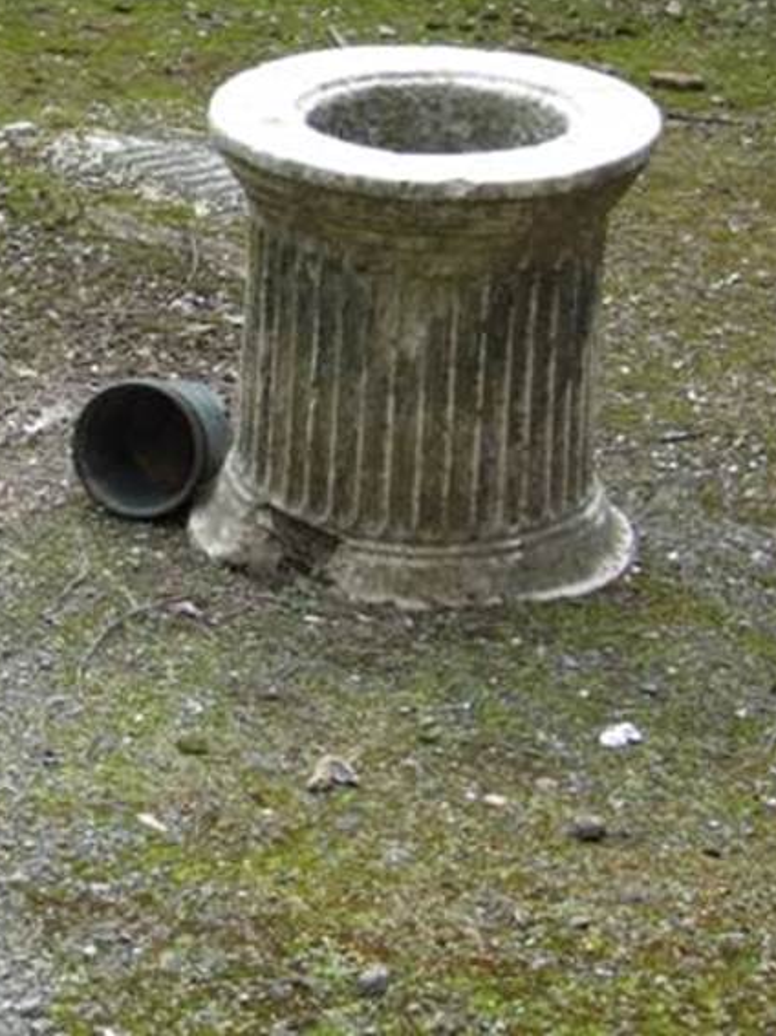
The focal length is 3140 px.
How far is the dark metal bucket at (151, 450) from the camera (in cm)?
592.2
